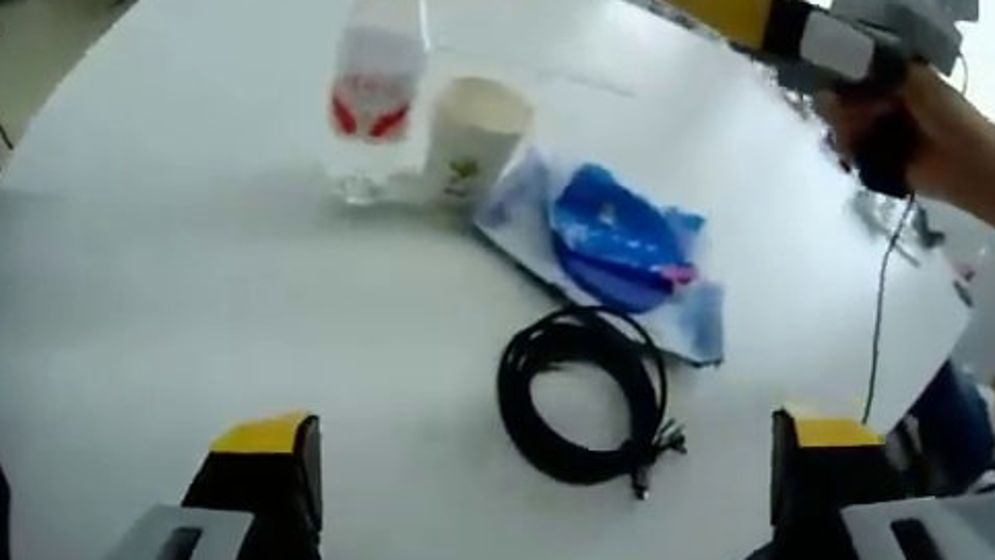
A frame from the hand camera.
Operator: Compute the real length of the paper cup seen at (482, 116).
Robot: 9.7 cm.
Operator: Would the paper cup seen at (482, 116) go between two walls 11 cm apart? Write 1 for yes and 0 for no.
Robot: 1
